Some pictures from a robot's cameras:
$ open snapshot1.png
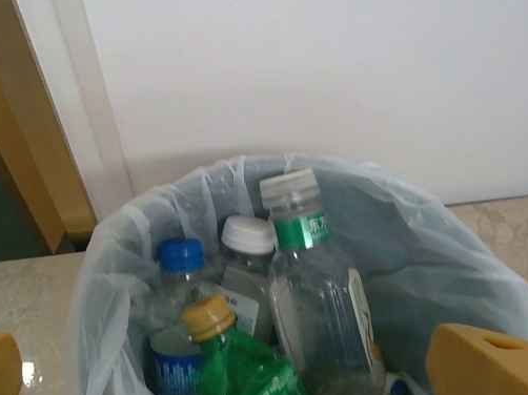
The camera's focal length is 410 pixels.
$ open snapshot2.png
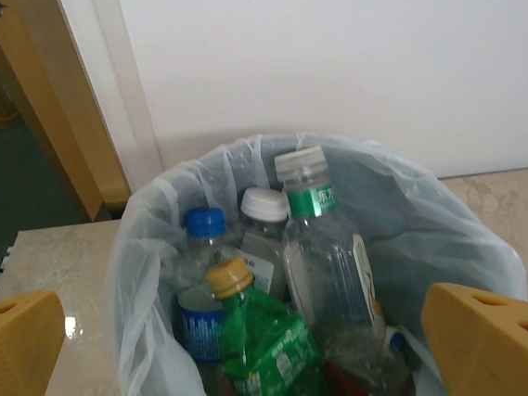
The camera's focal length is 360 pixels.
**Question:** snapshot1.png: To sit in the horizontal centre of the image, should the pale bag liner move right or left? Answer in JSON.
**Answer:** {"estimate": "right"}

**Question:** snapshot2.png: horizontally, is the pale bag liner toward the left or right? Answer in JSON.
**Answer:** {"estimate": "left"}

